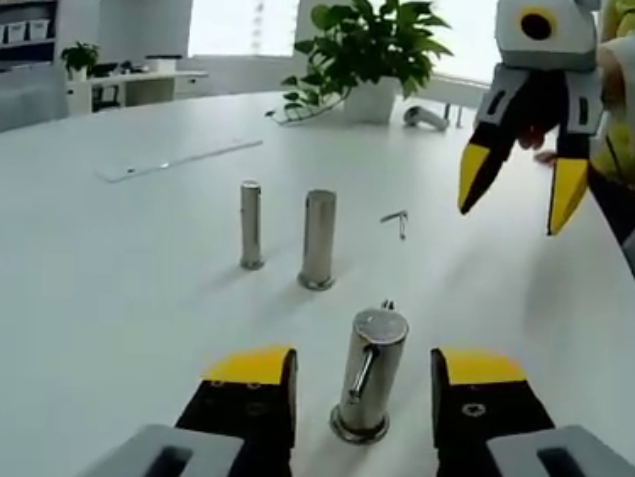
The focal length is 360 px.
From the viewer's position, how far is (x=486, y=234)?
338 millimetres

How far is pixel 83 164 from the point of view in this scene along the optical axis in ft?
1.438

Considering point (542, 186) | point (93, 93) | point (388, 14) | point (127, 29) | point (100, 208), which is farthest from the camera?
point (127, 29)

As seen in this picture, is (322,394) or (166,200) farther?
(166,200)

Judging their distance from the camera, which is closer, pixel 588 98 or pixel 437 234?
pixel 588 98

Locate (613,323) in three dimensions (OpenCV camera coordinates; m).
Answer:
(0.223, 0.076, 0.200)

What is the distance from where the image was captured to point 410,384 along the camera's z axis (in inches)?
6.75

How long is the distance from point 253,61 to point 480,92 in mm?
2156

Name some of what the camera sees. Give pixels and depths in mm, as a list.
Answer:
- loose cotter pin [395,224]: 348 mm

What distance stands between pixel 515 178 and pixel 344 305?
0.474 metres

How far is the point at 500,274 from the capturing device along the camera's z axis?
0.885 ft

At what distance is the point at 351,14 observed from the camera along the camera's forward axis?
779mm

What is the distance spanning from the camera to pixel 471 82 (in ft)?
6.938

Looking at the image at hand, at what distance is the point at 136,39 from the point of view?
4.117 metres

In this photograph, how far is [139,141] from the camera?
0.571 meters

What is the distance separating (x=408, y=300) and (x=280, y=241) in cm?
12.0

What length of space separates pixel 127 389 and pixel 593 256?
0.417 meters

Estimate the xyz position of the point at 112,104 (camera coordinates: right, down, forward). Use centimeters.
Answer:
(-231.7, -138.7, 328.8)
